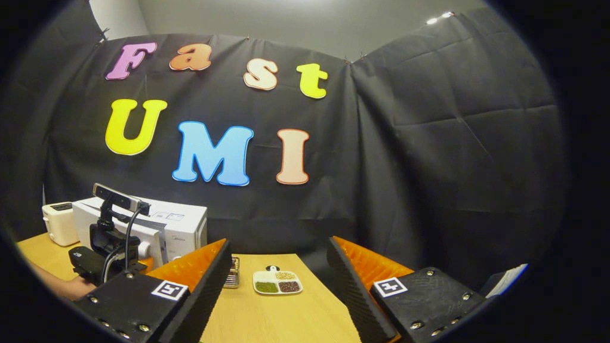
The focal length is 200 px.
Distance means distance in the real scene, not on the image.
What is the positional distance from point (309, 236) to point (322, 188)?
10.90 inches

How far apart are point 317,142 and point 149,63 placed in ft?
3.553

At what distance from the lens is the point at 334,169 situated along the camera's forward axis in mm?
982

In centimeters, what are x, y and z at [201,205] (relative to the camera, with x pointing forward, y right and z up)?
(72.9, -44.2, -17.5)

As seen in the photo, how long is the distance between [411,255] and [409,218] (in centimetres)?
17.7

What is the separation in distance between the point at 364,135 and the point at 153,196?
3.525 feet

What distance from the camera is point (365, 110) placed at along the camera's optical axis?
3.228 ft

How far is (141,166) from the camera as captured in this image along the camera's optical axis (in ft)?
2.014

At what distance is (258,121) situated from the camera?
34.17 inches

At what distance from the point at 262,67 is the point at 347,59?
0.738m

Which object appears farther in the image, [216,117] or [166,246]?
[216,117]

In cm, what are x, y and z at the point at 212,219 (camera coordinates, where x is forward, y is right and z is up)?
(74.0, -39.7, -24.7)

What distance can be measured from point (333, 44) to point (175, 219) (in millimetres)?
1777

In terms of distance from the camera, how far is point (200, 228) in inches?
19.86

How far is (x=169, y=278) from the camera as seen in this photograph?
0.070 metres

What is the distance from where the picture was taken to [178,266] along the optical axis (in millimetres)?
86

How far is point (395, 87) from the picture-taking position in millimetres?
803

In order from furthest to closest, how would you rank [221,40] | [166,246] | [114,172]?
[221,40], [114,172], [166,246]

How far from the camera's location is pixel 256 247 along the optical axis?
2.617 ft

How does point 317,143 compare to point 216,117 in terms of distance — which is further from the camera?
point 317,143

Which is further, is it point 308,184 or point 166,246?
point 308,184

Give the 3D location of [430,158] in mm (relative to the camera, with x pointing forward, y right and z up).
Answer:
(635, 499, 47)

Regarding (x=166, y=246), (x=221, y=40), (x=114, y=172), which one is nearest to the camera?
(x=166, y=246)
